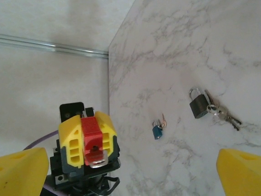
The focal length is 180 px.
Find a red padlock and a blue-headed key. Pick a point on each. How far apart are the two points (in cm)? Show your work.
Red padlock: at (91, 134), depth ≈ 19.5 cm
Blue-headed key: at (158, 130), depth ≈ 39.7 cm
Offset in the image plane ≈ 11.2 cm
Depth offset = 39.7 − 19.5 = 20.2 cm
Total distance = √(offset in the image plane² + depth offset²) = √(11.2² + 20.2²) = 23.1 cm
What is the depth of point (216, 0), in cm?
28.3
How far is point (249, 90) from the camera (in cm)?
22.4
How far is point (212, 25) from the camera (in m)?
0.287
